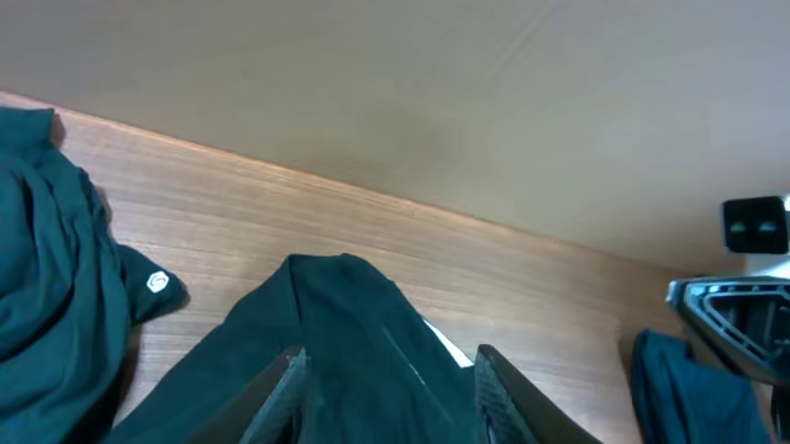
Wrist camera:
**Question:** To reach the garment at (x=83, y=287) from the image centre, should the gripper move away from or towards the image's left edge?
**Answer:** towards

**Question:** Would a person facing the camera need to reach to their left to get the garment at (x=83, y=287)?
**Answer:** no

